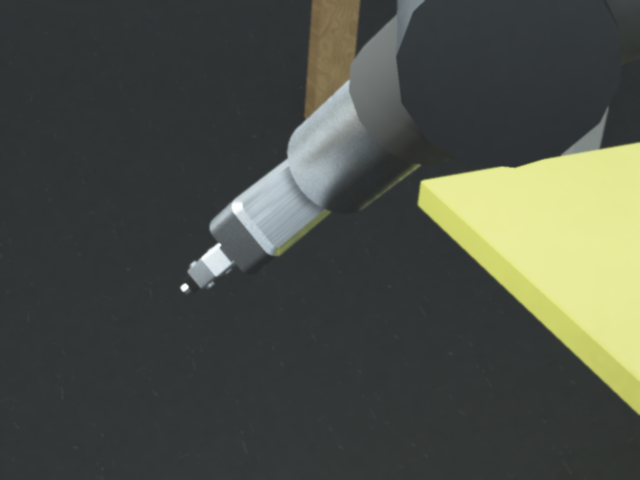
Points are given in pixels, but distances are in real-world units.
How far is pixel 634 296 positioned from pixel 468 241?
164 mm

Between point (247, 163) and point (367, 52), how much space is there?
1.898 meters

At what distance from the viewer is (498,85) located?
1.510ft

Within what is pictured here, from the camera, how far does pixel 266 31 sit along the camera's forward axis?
10.061ft

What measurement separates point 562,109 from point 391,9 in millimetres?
2881

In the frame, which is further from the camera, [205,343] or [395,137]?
[205,343]

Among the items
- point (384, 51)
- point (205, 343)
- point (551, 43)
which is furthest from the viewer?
point (205, 343)

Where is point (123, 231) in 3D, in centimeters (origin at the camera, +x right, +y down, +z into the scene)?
(-36.5, -1.6, 215.1)

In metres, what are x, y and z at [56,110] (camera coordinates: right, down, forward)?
(-0.586, -0.288, 2.570)

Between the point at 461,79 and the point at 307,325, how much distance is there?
1492mm

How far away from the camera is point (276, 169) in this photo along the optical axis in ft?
1.952

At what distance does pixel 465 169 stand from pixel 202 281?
1.878m

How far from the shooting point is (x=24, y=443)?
164.1 cm

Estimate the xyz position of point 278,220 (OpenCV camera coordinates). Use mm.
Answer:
(-21, -10, 580)

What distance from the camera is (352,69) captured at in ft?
1.765

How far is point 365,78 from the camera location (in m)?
0.523

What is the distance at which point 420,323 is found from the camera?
1.963m

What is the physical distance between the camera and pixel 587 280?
38.82 inches

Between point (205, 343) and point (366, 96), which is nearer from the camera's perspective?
point (366, 96)

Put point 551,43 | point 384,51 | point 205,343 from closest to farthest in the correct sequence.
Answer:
point 551,43 → point 384,51 → point 205,343

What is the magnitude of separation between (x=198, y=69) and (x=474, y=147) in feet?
7.881

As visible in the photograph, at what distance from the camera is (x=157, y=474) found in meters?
1.606
